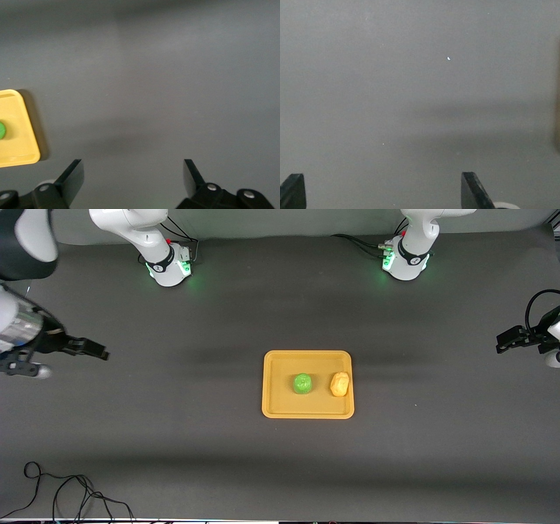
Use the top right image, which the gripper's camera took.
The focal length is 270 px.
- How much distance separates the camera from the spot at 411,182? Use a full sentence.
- The estimated depth of the spot at 411,182 from the camera is 59.7 cm.
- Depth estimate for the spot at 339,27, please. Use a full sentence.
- The z-distance from the camera to the spot at 339,27 is 52.0 cm.
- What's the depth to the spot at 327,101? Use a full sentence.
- Along the camera's viewing axis, the spot at 327,101 is 55.3 cm out.
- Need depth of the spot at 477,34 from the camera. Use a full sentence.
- The spot at 477,34 sits 52.8 cm from the camera.
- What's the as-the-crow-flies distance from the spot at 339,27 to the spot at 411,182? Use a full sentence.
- Between the spot at 339,27 and the spot at 411,182, the distance is 36.4 cm.
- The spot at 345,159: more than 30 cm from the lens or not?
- yes
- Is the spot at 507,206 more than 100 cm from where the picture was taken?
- no
